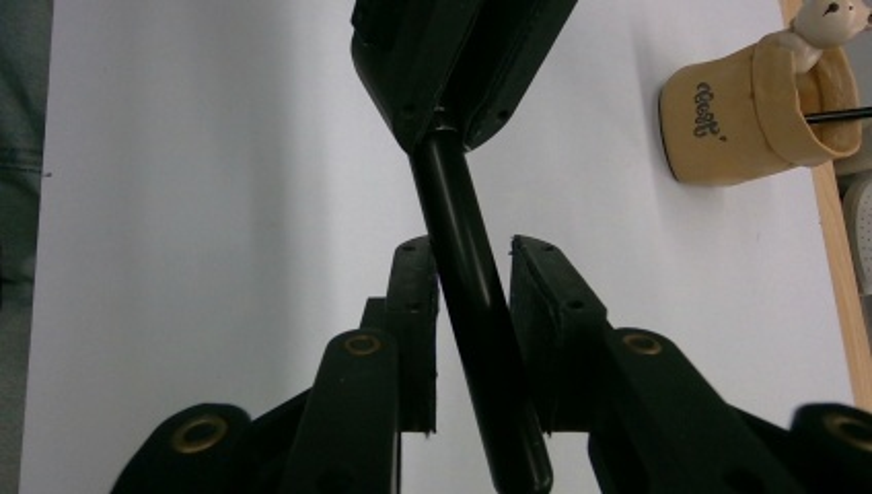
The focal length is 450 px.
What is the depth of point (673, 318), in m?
0.272
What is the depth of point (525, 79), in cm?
9.2
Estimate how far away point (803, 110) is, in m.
0.269
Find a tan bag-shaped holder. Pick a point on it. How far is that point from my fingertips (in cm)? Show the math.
Where the fingertips would meet: at (470, 272), depth: about 11.2 cm
Tan bag-shaped holder: at (737, 99), depth: about 24.7 cm
Forward = object depth - fingertip depth = 24.7 - 11.2 = 13.5 cm
Right of the fingertips: about 16.0 cm
Down from the fingertips: about -8.8 cm
Straight-line distance = sqrt(forward^2 + right^2 + down^2) = sqrt(13.5^2 + 16.0^2 + (-8.8)^2) = 22.7 cm
